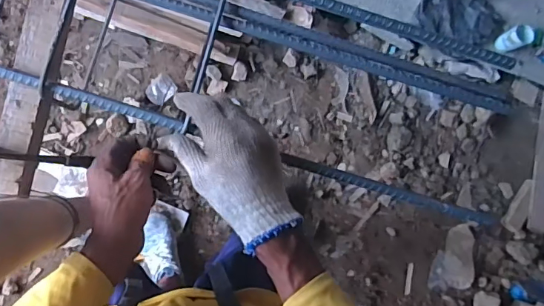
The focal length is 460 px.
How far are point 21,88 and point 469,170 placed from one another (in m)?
1.739

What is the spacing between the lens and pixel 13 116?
1.603 ft

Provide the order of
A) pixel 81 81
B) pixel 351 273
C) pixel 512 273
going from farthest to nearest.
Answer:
1. pixel 512 273
2. pixel 351 273
3. pixel 81 81

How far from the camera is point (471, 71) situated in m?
1.852

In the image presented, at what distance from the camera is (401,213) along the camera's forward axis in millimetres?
1748

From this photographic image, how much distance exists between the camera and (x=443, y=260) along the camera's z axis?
1785 millimetres

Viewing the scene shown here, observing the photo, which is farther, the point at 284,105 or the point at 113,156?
the point at 284,105

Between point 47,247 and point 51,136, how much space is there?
1.180 m

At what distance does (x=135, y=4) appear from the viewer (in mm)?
1503

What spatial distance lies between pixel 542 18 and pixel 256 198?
2027 mm

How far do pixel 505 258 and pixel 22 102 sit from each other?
188.2cm

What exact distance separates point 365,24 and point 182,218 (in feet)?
3.148

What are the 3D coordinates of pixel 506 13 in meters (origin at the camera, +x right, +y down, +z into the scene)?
(0.961, -0.575, 1.962)

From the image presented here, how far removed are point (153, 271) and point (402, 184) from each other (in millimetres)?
937

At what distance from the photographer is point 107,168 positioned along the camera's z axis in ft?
1.520

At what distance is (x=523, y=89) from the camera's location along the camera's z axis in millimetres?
1899

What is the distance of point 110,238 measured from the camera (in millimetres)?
424

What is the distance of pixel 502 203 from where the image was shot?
188.6cm

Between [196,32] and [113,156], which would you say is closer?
[113,156]

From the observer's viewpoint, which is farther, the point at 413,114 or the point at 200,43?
the point at 413,114

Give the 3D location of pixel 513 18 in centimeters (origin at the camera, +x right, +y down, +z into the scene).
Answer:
(98.5, -55.3, 195.0)

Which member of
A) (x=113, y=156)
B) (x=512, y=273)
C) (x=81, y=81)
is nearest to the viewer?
(x=113, y=156)

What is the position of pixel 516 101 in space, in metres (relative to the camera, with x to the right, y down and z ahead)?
(0.994, -0.213, 1.949)
